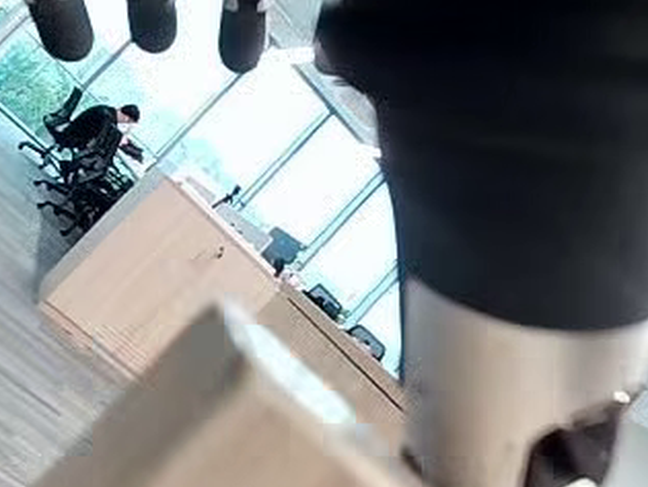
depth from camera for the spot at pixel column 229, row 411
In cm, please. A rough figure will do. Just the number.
6
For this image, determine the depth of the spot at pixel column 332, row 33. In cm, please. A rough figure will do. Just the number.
5
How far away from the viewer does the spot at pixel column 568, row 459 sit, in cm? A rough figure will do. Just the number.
6
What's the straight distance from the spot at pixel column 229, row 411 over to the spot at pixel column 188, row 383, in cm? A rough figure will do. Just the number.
1
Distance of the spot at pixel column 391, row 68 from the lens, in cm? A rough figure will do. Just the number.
5
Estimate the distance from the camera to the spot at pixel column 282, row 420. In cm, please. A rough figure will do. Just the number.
6
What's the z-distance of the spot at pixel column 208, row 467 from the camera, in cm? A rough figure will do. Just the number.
6
